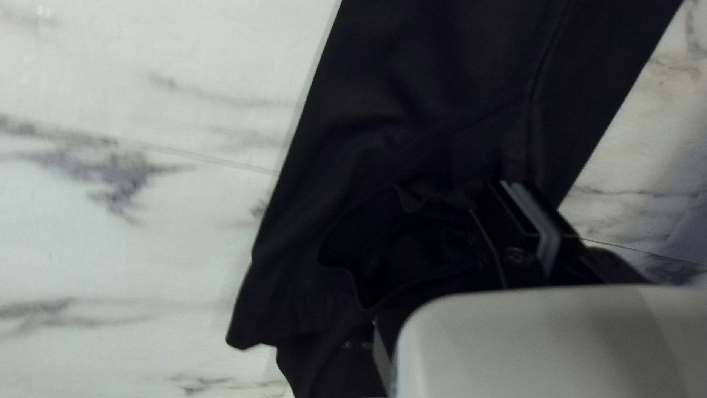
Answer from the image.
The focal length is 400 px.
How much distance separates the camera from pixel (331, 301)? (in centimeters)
28.3 cm
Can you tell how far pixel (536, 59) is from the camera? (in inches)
10.2 in
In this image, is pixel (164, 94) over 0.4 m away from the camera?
No
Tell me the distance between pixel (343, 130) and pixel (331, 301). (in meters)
0.120 m
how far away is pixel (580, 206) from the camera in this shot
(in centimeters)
33.6 cm
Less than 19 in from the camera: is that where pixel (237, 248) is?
Yes
